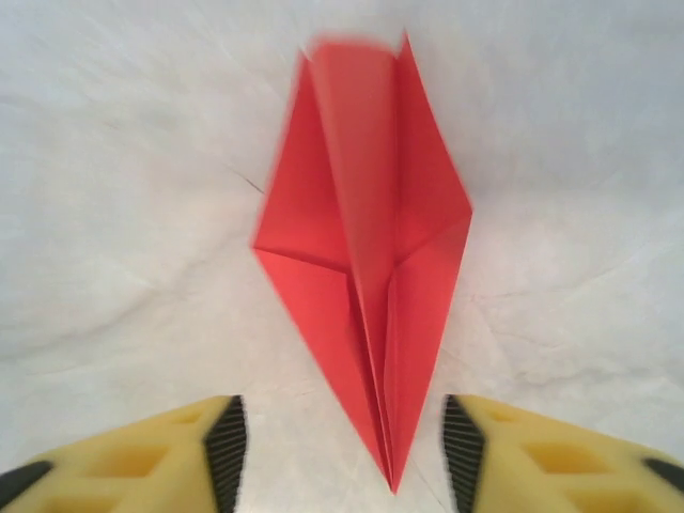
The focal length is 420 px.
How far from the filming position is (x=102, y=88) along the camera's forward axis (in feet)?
0.753

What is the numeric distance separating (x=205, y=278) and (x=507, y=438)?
0.176 m

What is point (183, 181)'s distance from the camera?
0.720 ft

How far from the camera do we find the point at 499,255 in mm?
192

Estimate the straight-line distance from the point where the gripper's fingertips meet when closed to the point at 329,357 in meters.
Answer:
0.099

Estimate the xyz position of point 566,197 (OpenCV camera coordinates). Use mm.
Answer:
(104, -27, 188)

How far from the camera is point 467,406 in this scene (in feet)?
0.262

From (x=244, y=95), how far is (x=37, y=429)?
0.698ft

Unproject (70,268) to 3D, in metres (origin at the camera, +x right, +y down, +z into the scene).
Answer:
(-0.147, 0.006, 0.229)

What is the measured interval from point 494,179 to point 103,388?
0.743 ft

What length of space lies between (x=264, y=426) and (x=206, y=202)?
117 millimetres

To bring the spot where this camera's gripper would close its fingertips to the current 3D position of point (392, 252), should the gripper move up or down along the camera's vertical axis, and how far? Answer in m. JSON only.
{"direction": "up", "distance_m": 0.037}

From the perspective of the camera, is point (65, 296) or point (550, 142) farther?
point (65, 296)

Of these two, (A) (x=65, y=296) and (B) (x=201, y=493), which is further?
(A) (x=65, y=296)

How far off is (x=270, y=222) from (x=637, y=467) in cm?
17.1

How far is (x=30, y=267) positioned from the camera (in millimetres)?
233

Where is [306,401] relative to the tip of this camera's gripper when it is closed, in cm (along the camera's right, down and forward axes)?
(-1.6, 3.5, 11.1)

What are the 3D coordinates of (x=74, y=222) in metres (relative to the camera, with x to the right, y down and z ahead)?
(-0.145, -0.019, 0.229)

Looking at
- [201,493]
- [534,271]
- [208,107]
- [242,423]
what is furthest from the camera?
[208,107]

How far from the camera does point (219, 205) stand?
21.5 centimetres

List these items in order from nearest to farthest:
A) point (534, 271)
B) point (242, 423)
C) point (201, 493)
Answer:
1. point (201, 493)
2. point (242, 423)
3. point (534, 271)

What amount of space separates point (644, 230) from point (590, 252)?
24 millimetres

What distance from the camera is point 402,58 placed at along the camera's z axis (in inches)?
7.80

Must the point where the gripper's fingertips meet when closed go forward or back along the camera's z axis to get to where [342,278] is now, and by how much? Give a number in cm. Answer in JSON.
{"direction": "forward", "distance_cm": 10.1}

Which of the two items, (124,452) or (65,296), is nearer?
(124,452)

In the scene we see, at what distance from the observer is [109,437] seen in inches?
2.77

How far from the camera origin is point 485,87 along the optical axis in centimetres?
19.6
